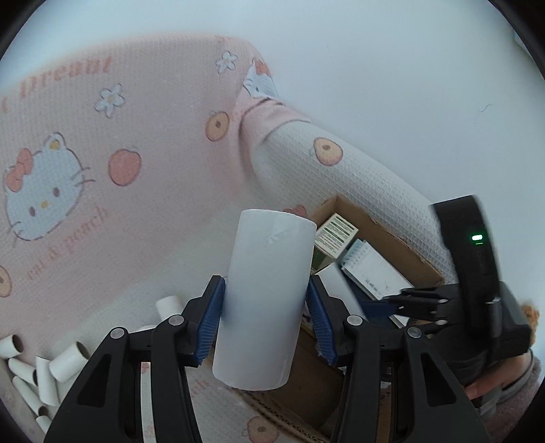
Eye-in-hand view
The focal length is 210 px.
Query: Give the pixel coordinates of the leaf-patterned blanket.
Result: This photo doesn't show any leaf-patterned blanket.
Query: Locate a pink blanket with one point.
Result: (143, 143)
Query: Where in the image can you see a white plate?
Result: I'd need a view that shows the white plate, and this one doesn't.
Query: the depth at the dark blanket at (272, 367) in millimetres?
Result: I don't see a dark blanket.
